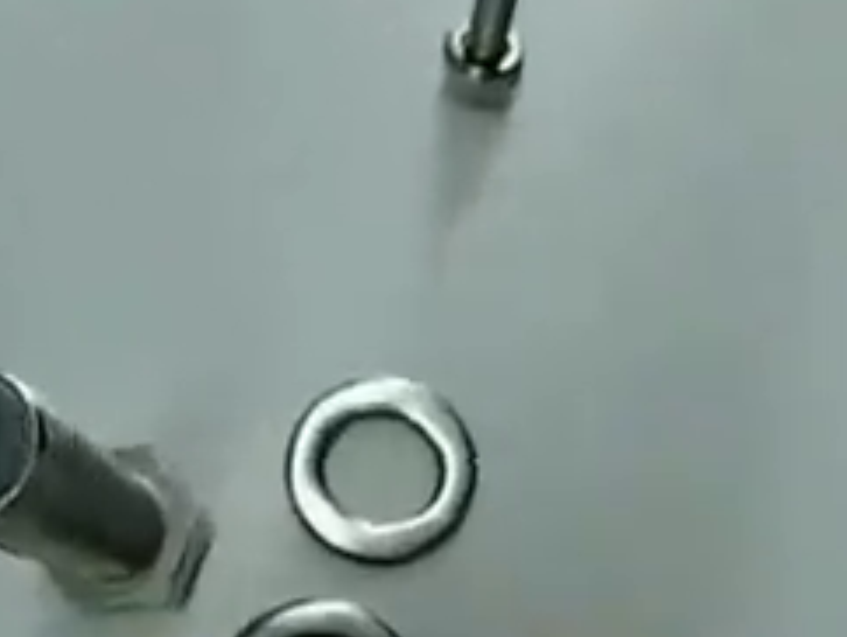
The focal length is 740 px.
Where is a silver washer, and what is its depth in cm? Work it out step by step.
Position in the image: (386, 397)
Opposite edges: (285, 470), (474, 470)
Apparent size = 474 - 285 = 189 px
True size ~ 3.7 cm
Distance from the camera = focal length * true size / apparent size = 740 * 3.7 / 189 = 14.5 cm
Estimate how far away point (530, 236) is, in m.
0.16
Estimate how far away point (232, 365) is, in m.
0.15
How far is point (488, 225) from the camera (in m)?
0.16
